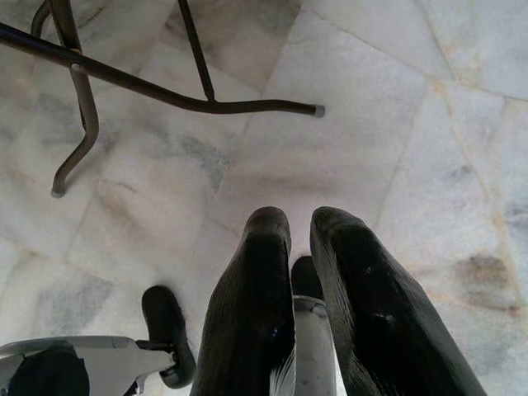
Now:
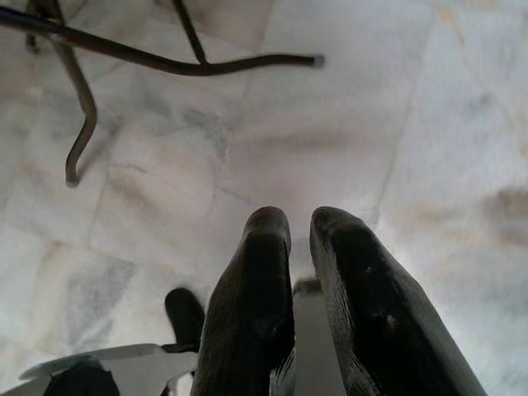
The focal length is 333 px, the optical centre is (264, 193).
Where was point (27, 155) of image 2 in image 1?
[12, 157]
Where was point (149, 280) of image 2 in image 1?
[126, 303]
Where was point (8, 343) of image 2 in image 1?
out of view
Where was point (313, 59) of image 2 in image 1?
[314, 109]
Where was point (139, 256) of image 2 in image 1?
[118, 277]
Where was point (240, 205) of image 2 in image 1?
[228, 238]
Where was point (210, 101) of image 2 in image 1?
[210, 133]
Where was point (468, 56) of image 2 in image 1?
[454, 128]
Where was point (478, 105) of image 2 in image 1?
[460, 174]
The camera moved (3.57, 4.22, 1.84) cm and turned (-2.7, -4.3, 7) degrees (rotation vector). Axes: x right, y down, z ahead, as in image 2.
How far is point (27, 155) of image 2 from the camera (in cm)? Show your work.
Match in image 1: (12, 157)
Lens distortion: small
Without the rotation = (12, 157) rotated by (2.7, 4.3, -7) degrees = (45, 171)
Disparity in x = 45 - 27 = 18 px
Pixels from centre = 45 - 264 = -219 px
Depth = (focal length × move right - pixels from centre × move ahead) / disparity = (333 × 3.57 - (-219) × 1.84) / 18 = (1188.81 - (-402.96)) / 18 = 1591.77 / 18 = 88.4 cm
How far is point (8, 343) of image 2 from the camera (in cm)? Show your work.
Match in image 1: out of view, so can't triangulate
Depth ≈ 78.4 cm
